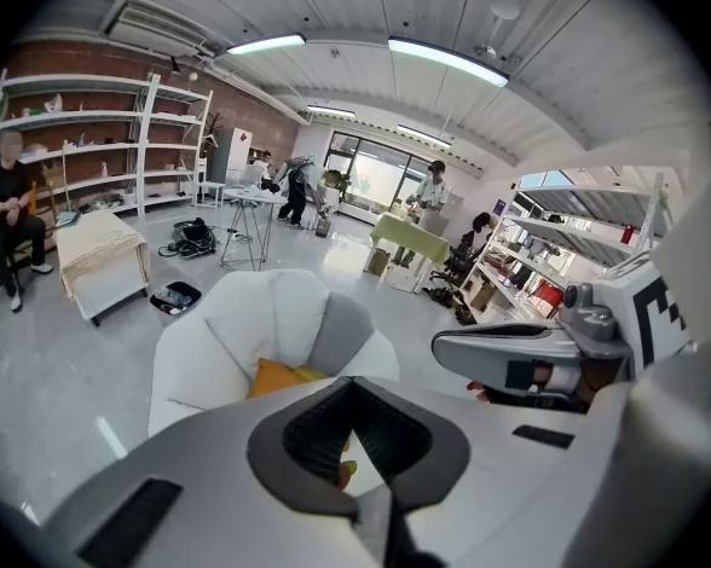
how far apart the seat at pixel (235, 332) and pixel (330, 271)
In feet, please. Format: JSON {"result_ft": 5.4}
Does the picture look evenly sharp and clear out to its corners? No, the wide-angle view is strongly curved and the corners fade to dark.
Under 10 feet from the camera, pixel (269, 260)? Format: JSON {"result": true}
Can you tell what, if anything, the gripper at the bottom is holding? It's hard to be sure, though some small reddish and green shapes show through the gap between its dark jaws.
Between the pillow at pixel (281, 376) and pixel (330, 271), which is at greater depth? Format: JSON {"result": "pixel (330, 271)"}
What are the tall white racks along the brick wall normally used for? Storing and displaying things
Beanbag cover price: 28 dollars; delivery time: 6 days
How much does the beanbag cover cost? 28 dollars
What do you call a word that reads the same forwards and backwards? A palindrome
